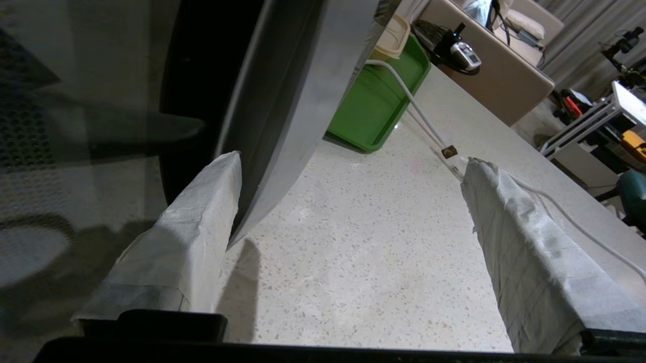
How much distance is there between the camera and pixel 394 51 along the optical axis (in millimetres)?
482

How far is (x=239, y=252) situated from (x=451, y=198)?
11.97 inches

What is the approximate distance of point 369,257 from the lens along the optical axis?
0.333 meters

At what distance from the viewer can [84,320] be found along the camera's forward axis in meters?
0.063

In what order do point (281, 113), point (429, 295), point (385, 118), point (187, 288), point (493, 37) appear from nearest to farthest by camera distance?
point (187, 288) → point (281, 113) → point (429, 295) → point (385, 118) → point (493, 37)

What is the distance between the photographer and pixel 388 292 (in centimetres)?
31.7

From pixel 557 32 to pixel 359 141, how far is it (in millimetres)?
2719

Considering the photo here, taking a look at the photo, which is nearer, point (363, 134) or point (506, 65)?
point (363, 134)

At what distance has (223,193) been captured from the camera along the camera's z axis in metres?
0.103

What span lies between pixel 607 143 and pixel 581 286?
2.306 metres

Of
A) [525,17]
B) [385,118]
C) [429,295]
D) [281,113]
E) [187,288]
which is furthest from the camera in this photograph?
[525,17]

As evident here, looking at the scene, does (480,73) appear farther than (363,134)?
Yes

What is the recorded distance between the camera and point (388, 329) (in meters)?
0.293

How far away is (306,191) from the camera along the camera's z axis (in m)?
0.347

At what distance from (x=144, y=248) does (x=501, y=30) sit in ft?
8.009

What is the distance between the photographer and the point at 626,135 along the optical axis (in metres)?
1.769

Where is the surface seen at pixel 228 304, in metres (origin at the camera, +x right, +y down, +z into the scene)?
(-0.073, 0.094, 0.250)

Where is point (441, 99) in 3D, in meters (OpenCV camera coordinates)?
(0.199, -0.141, 0.551)

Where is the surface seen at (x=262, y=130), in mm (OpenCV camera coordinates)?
(-23, -19, 121)

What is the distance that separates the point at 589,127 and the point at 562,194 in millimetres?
1559

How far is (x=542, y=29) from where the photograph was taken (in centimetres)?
224.8

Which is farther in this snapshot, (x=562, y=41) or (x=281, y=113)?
(x=562, y=41)
